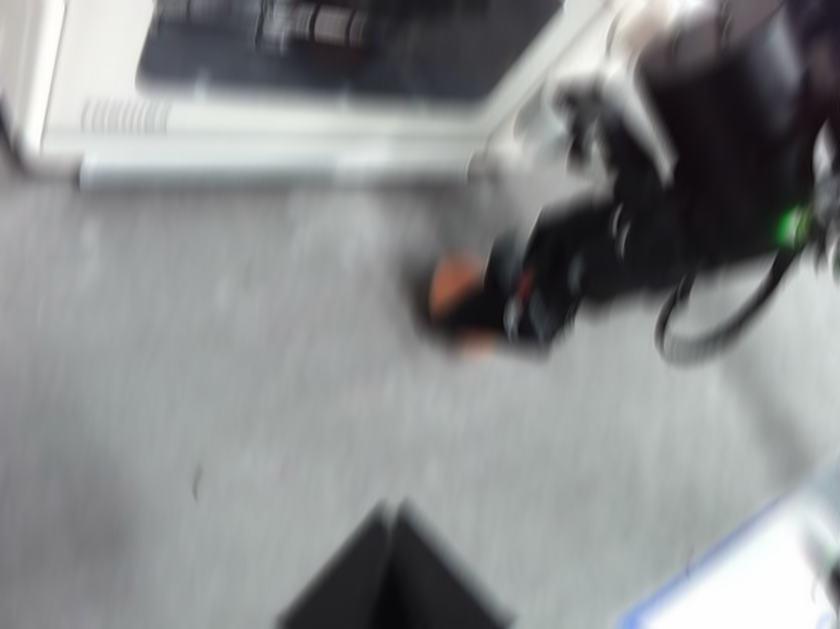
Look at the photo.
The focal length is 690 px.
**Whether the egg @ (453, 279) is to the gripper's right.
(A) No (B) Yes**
B

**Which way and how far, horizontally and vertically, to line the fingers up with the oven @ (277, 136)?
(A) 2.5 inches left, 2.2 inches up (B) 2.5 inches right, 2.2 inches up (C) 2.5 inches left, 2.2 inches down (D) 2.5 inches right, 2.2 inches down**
A

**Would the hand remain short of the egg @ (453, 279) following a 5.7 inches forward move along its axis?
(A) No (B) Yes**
B

